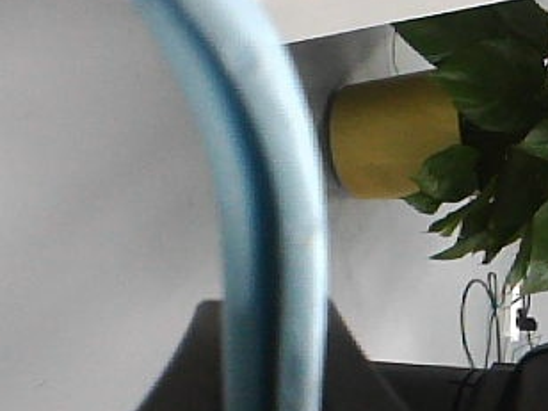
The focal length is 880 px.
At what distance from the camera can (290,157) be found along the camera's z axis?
8.4cm

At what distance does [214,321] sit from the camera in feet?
0.34

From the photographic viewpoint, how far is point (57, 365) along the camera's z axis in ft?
3.56

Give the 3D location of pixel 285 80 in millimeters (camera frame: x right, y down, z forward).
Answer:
(1, -12, 83)

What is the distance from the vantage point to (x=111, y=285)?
108.3 cm

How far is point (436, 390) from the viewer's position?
0.41 meters

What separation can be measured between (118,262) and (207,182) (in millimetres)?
165

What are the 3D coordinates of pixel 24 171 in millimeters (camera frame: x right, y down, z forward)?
(-308, -42, 1076)

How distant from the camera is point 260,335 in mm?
89

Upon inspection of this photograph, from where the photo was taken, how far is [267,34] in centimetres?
8.2

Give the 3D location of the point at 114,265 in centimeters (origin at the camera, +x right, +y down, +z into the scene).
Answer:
(-19.5, 7.4, 108.1)

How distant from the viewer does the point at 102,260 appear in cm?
108.1

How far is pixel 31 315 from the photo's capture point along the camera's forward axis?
1081 millimetres

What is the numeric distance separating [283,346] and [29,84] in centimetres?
104.4
